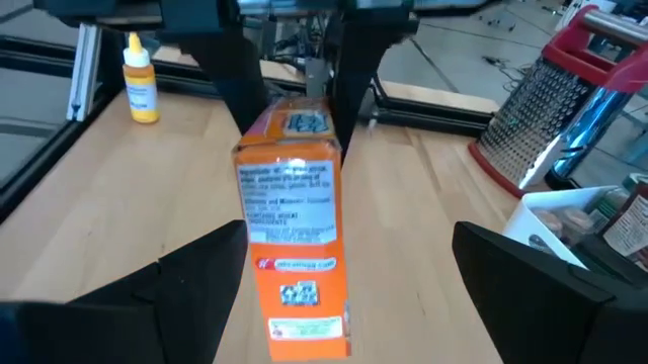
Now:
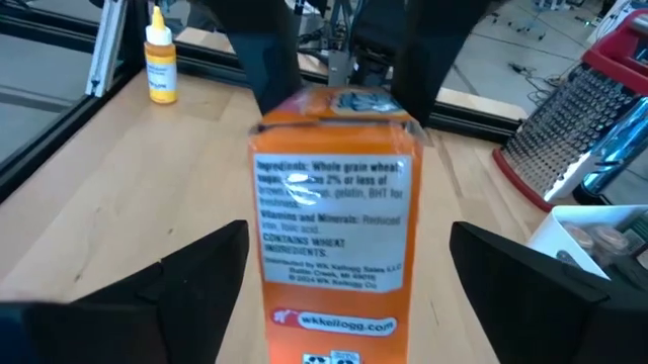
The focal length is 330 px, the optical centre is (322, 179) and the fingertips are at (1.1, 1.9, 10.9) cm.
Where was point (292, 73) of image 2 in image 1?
[260, 99]
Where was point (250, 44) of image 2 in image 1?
[224, 80]
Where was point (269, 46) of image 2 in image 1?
[241, 80]
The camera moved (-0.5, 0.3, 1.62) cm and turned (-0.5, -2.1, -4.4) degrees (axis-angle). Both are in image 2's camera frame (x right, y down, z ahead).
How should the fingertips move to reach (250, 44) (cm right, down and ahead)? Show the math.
Same point in image 1: (224, 80)
Lens distortion: small
Without the rotation = (224, 80) rotated by (0.5, 2.1, 4.4) degrees = (245, 71)
Disparity in y = 71 - 44 = 27 px
Pixels from centre = 71 - 179 = -108 px
Depth = (focal length · move down - pixels from centre · move ahead) / disparity = (330 · 0.3 - (-108) · 1.62) / 27 = (99 - (-174.96)) / 27 = 273.96 / 27 = 10.1 cm
Right of the camera = (x - centre x) · depth / focal length = (250 - 322) · 10.1 / 330 = -2.2 cm
Down from the camera = (y - centre y) · depth / focal length = (44 - 179) · 10.1 / 330 = -4.1 cm
Offset = (right, down, depth) - fingertips = (-2.2, -4.1, 10.1) - (1.1, 1.9, 10.9) = (-3.3, -6.0, -0.8) cm
Is that point where the fingertips would close? no
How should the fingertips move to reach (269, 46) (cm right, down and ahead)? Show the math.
Same point in image 1: (241, 80)
Lens distortion: small
Without the rotation = (241, 80) rotated by (0.5, 2.1, 4.4) degrees = (261, 72)
Disparity in y = 72 - 46 = 26 px
Pixels from centre = 72 - 179 = -107 px
Depth = (focal length · move down - pixels from centre · move ahead) / disparity = (330 · 0.3 - (-107) · 1.62) / 26 = (99 - (-173.34)) / 26 = 272.34 / 26 = 10.5 cm
Right of the camera = (x - centre x) · depth / focal length = (269 - 322) · 10.5 / 330 = -1.7 cm
Down from the camera = (y - centre y) · depth / focal length = (46 - 179) · 10.5 / 330 = -4.2 cm
Offset = (right, down, depth) - fingertips = (-1.7, -4.2, 10.5) - (1.1, 1.9, 10.9) = (-2.8, -6.1, -0.4) cm
Is that point where the fingertips would close? no
